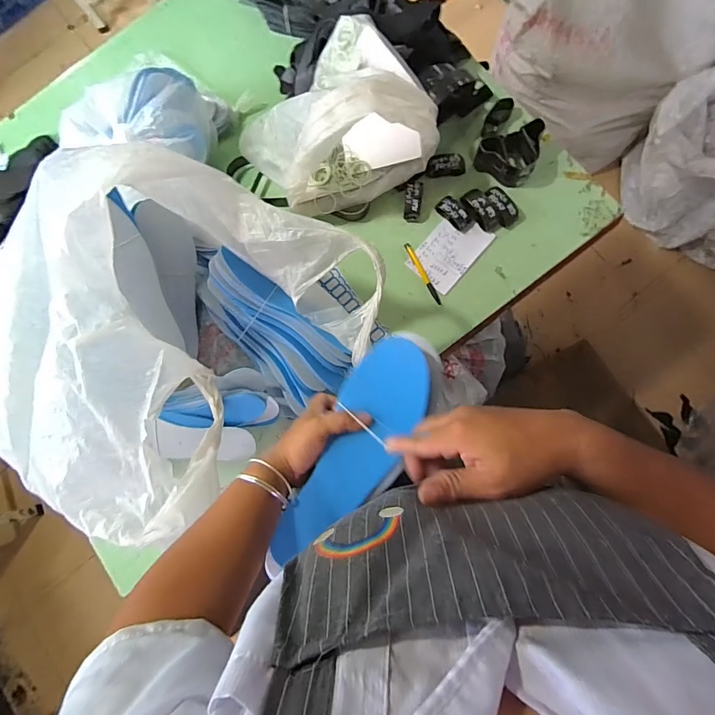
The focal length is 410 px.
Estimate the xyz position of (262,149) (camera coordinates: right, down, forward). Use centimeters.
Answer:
(-18.4, -40.5, 79.0)

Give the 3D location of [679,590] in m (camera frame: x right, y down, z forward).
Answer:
(0.156, 0.113, 0.197)

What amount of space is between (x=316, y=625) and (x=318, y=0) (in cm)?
98.1

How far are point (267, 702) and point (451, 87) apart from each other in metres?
0.84

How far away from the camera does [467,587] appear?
0.20 metres

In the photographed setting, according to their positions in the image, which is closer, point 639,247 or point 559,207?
point 559,207

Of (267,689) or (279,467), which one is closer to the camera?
(267,689)

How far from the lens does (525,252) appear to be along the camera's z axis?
78.4 centimetres

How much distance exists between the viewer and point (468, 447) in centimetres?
30.8

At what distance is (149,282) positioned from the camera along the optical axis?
2.012 feet

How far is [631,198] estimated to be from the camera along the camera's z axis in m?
1.44

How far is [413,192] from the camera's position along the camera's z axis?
2.583ft

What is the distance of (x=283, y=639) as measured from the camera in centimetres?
20.8

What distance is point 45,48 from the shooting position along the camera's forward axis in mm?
1913

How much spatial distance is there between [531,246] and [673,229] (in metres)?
1.00

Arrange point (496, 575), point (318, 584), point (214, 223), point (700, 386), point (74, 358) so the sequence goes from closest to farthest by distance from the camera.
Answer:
point (496, 575)
point (318, 584)
point (74, 358)
point (214, 223)
point (700, 386)

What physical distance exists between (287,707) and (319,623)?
3.9 cm

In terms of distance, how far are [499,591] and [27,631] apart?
1.96 m

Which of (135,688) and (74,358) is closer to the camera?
(135,688)

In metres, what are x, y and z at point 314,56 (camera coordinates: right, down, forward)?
(-0.082, -0.572, 0.772)

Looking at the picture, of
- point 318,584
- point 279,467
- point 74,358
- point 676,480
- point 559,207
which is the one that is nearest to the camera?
point 318,584

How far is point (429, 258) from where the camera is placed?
0.79m

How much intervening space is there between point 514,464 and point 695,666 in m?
0.14
